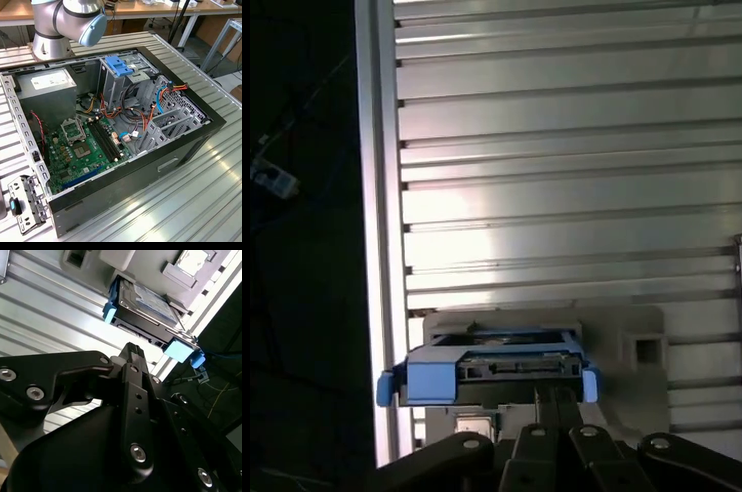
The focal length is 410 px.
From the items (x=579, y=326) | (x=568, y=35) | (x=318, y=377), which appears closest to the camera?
(x=579, y=326)

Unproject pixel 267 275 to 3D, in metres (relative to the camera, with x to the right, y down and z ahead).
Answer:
(-0.693, 0.089, 1.277)

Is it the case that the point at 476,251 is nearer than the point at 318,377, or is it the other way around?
the point at 476,251

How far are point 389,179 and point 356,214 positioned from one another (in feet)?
3.077

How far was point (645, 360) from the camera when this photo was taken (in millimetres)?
332

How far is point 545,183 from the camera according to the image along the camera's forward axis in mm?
378

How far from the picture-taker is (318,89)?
1300 millimetres

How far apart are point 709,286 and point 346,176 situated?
1159 millimetres

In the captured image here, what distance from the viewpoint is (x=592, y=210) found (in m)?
0.372

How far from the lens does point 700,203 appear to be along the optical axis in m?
0.362

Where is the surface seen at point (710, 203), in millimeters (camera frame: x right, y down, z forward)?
(199, -40, 361)

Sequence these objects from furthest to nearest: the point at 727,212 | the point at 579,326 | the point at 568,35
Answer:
the point at 568,35
the point at 727,212
the point at 579,326

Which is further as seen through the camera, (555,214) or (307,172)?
(307,172)

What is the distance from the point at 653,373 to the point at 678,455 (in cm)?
27.4

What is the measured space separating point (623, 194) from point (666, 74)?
0.402ft

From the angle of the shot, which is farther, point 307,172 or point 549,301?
point 307,172

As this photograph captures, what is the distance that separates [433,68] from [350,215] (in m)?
0.960

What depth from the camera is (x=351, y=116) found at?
4.229ft

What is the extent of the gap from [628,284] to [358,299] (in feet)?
3.432

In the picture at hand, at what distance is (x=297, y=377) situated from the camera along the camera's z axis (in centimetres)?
125.8

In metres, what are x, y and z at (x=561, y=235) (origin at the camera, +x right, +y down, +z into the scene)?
(0.061, -0.010, 0.373)

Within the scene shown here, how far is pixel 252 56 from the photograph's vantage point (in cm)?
131.5

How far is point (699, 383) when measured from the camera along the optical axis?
0.353 meters
